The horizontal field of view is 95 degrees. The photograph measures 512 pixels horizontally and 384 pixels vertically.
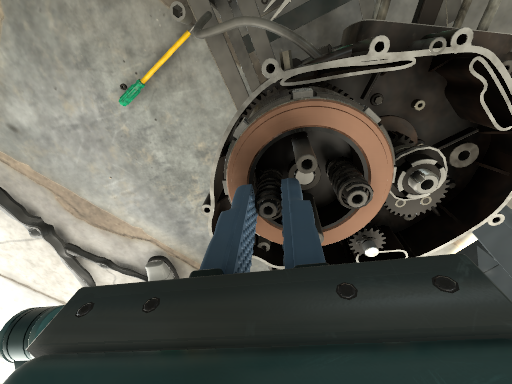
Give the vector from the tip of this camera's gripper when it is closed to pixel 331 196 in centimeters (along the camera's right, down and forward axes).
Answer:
(5.2, 0.2, 3.6)

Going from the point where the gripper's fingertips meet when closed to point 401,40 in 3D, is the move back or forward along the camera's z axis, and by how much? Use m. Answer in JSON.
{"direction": "forward", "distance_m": 0.032}

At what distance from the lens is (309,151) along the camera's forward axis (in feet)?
0.42

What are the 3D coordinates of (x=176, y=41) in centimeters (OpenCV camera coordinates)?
(-18.5, -35.0, 54.9)

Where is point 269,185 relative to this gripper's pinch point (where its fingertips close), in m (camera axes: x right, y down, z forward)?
(0.000, -0.006, 0.001)

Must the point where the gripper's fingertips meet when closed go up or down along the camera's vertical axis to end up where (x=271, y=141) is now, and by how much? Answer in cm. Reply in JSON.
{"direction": "up", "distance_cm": 3.3}

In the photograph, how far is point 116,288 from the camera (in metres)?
0.07

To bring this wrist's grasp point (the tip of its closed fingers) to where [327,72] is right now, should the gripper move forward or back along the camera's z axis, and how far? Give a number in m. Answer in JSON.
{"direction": "forward", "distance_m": 0.047}

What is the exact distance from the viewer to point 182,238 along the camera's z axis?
0.85m

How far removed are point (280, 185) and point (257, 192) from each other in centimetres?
1.9

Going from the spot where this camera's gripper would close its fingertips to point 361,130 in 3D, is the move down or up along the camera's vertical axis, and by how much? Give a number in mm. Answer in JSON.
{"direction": "up", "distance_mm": 38}

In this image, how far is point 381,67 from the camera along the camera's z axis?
169 millimetres

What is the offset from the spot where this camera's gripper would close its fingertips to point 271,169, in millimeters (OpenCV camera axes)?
(3, -18, 20)

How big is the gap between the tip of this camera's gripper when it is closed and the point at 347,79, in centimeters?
12.9

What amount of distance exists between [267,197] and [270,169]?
4.1 centimetres

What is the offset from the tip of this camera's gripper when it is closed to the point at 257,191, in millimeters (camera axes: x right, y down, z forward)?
(-8, -2, 2)

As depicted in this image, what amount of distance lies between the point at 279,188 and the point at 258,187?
14 millimetres

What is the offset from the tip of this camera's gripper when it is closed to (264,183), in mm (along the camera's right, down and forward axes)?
(-3, -7, 1)

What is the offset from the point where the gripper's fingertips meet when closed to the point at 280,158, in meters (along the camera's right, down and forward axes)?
(0.010, -0.027, 0.025)

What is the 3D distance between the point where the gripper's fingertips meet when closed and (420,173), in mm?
102
